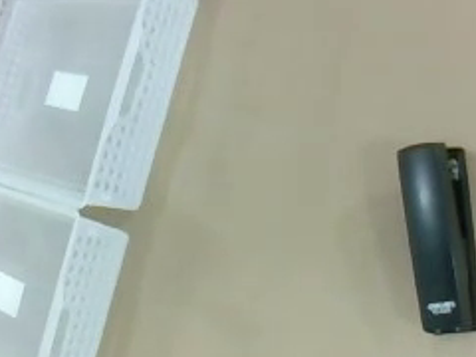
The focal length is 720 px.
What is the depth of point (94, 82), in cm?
66.5
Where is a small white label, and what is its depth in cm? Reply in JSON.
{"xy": [66, 88], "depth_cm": 69.0}
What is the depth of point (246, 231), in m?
0.542
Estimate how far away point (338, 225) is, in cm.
49.6
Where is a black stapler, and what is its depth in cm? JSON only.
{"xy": [433, 167], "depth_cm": 40.7}
